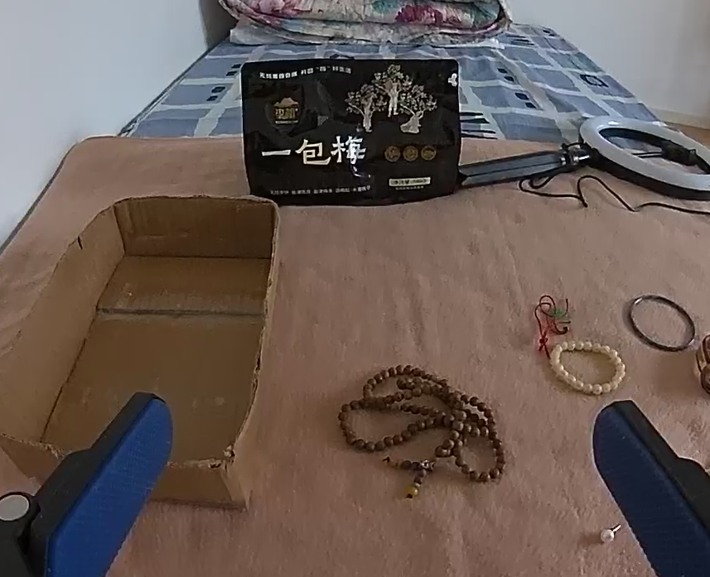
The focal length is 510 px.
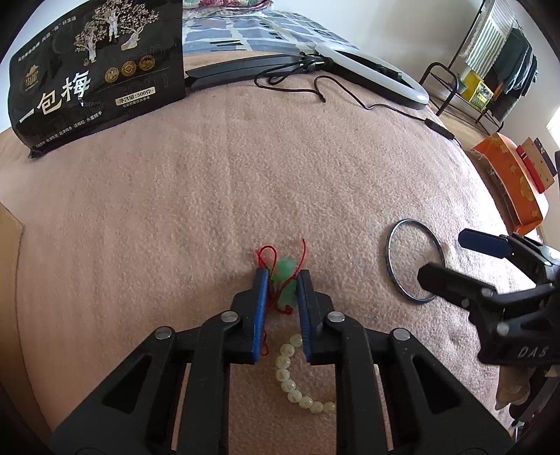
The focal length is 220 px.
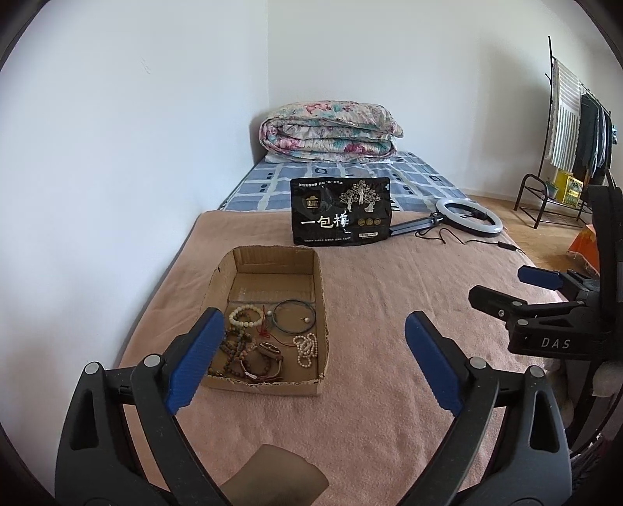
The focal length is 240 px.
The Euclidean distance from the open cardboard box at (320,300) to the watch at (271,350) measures 0.106 metres.
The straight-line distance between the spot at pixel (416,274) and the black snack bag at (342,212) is 0.214 metres.
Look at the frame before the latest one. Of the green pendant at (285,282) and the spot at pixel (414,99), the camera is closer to the green pendant at (285,282).
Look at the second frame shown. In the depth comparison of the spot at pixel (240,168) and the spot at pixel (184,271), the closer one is the spot at pixel (184,271).
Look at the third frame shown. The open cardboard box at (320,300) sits 0.354 metres from the camera.
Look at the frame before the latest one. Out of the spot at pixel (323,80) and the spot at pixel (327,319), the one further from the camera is the spot at pixel (323,80).
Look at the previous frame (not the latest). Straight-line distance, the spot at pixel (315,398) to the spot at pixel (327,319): 0.063 metres.
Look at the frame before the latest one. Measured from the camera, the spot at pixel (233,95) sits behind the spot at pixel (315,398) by 0.115 metres.
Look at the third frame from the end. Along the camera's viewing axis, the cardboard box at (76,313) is 0.375 metres out.
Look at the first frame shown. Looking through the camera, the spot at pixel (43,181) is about 0.569 metres away.
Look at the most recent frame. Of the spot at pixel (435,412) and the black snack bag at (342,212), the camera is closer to the spot at pixel (435,412).
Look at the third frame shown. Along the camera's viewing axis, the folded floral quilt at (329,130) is 1.121 metres out.
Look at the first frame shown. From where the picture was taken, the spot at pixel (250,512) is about 0.288 metres away.
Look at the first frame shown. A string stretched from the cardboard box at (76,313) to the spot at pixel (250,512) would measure 0.218 metres.
